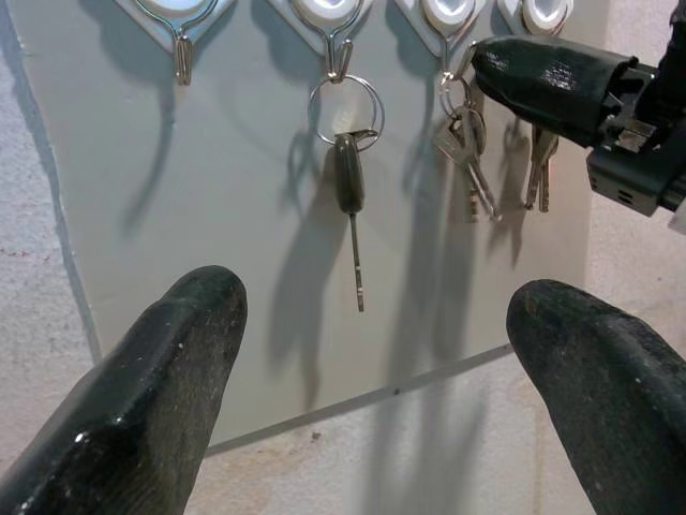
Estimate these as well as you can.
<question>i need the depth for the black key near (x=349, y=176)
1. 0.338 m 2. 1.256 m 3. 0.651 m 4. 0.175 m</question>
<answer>4. 0.175 m</answer>
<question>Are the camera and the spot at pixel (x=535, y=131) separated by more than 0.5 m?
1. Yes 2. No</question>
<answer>2. No</answer>
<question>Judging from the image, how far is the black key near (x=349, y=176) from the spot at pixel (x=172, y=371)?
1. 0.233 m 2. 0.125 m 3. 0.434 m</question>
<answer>2. 0.125 m</answer>
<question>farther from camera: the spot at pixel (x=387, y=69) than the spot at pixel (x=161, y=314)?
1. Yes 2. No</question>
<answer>1. Yes</answer>
